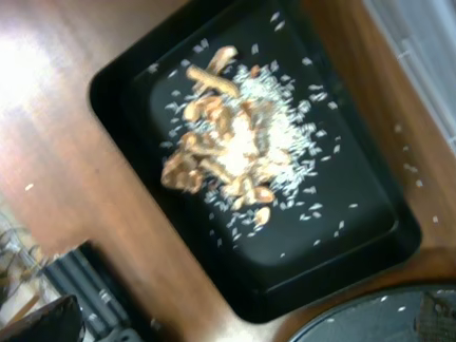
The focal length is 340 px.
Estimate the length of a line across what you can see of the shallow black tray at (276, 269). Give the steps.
Actual size ≈ 19.5 cm
Edge pixels: (159, 205), (351, 102)
Size in pixels = √((351 − 159)² + (205 − 102)²) = 218 px
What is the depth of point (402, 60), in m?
0.284
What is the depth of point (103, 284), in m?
0.369
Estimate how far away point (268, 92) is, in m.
0.303
